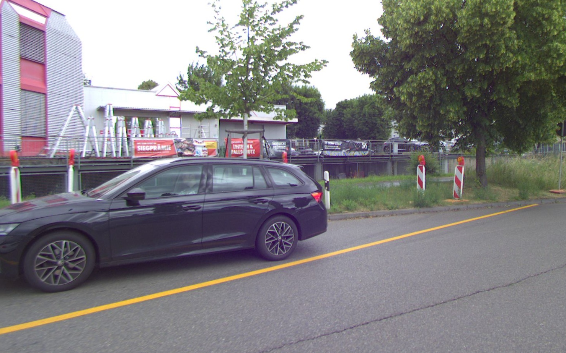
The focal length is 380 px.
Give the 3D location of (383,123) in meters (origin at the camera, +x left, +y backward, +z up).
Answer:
(-17.03, -62.95, 8.56)

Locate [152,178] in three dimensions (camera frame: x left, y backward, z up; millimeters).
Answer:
(1642, -4961, -19)

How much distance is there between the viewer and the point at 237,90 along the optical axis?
30.9ft

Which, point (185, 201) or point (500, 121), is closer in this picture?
point (185, 201)

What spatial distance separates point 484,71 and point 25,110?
62.0ft

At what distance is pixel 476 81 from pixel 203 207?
10653 mm

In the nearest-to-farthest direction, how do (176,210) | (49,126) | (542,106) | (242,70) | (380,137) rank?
(176,210)
(242,70)
(542,106)
(49,126)
(380,137)

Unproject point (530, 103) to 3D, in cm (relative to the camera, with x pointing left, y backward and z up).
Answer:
(-984, -1430, 279)

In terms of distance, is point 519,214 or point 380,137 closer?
point 519,214

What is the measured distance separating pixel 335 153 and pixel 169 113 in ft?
68.2

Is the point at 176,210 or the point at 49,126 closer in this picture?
the point at 176,210

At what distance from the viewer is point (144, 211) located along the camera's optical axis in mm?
4783

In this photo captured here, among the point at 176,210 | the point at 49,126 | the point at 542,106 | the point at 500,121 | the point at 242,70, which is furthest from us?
the point at 49,126

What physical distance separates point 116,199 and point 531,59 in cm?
1200

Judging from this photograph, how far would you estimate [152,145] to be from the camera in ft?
58.2

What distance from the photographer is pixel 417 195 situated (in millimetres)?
10624

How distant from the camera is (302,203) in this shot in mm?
5745

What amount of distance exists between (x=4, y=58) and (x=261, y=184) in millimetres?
15739

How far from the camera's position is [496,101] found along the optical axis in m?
14.3

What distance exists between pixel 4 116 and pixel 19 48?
2910 millimetres

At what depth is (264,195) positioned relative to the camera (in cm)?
549

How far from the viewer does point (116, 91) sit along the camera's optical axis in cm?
3587

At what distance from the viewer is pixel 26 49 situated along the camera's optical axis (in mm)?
17128
